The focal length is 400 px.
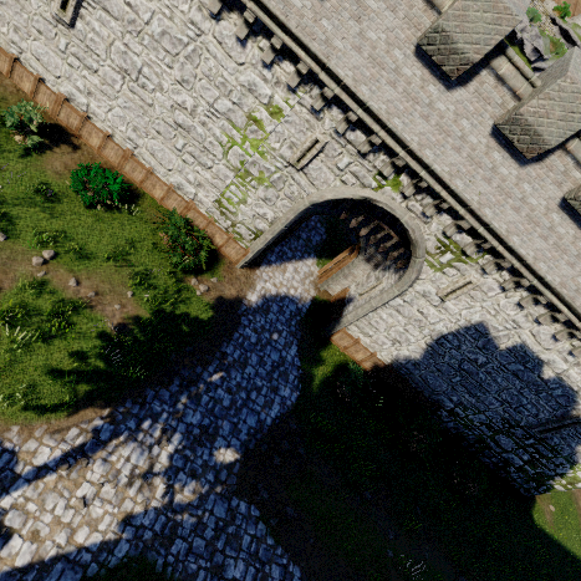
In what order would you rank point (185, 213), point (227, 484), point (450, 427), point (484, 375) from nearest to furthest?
point (227, 484) → point (185, 213) → point (484, 375) → point (450, 427)

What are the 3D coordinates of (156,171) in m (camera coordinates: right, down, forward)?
(-5.24, -4.68, 14.80)

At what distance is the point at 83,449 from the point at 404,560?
436 inches

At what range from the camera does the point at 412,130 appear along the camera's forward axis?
36.4 ft

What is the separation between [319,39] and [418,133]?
382 centimetres

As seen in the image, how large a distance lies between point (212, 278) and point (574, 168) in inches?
476

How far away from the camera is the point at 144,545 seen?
33.7ft

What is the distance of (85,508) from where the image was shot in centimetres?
978

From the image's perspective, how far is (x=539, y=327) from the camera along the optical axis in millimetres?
15247

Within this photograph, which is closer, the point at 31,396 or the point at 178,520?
the point at 31,396

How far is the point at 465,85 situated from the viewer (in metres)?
10.0

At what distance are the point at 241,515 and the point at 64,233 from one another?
10.1 m

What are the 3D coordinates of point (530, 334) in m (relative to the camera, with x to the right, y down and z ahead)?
(8.89, 1.51, 15.54)

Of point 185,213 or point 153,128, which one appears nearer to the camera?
point 153,128

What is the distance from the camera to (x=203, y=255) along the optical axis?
14.8 metres

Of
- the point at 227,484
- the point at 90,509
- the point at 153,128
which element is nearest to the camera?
the point at 90,509

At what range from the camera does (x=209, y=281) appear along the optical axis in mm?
15402

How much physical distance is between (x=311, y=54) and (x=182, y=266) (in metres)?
8.58

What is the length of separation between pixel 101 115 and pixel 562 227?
1577 centimetres

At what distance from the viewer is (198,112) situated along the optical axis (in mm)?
12810

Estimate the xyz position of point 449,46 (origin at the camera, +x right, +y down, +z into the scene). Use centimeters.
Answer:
(383, -591, 919)

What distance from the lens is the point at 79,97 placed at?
13502 mm

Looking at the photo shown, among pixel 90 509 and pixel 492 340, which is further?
pixel 492 340
